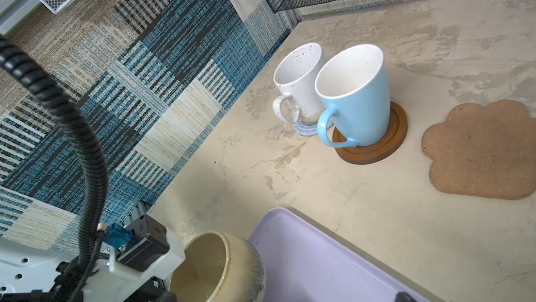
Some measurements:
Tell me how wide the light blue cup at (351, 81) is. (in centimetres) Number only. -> 8.3
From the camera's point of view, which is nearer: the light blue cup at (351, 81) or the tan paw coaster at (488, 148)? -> tan paw coaster
